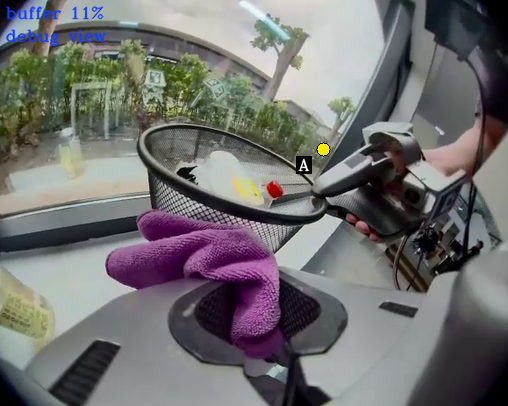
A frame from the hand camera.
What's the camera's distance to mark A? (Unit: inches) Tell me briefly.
Looks like 31.7 inches.

